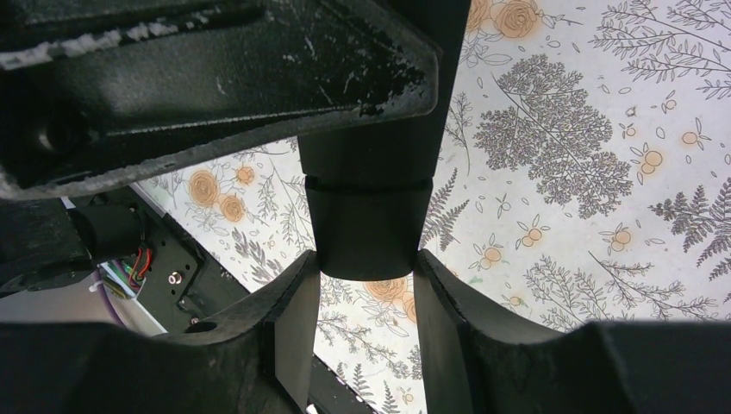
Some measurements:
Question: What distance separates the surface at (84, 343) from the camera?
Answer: 0.033m

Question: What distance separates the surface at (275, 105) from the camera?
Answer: 0.072m

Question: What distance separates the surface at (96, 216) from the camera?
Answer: 0.373m

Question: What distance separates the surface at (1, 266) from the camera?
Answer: 0.282m

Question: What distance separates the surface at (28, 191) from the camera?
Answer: 0.065m

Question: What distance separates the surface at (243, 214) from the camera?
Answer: 0.382m

